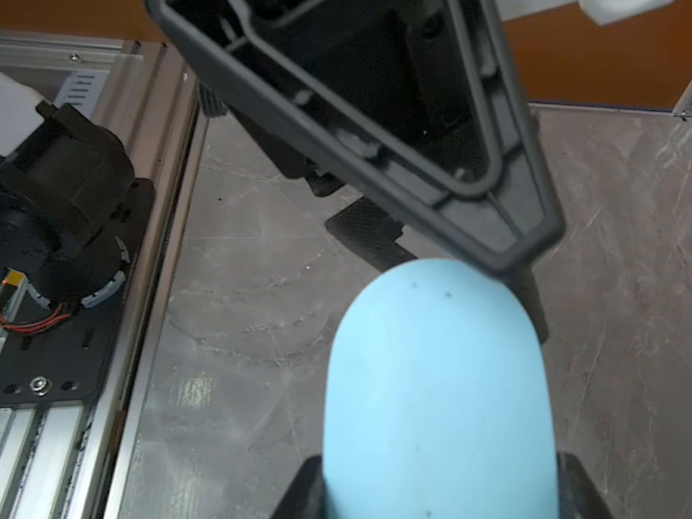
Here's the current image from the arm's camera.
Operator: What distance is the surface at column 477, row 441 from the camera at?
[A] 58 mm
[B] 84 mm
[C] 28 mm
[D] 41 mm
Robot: [B] 84 mm
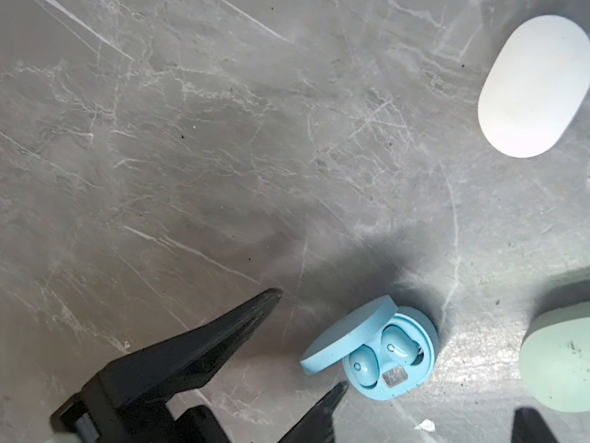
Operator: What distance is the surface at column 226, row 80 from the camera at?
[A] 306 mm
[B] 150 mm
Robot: [A] 306 mm
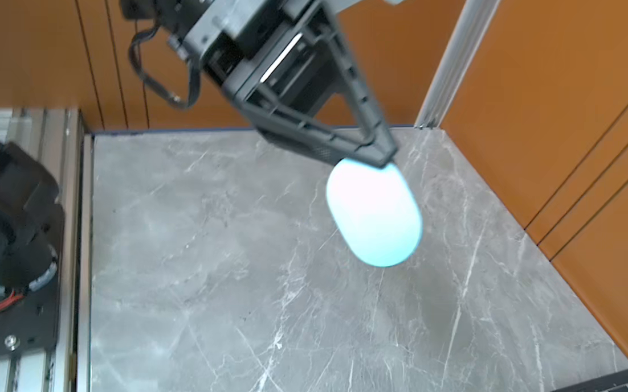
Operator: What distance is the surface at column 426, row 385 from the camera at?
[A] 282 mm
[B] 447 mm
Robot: [B] 447 mm
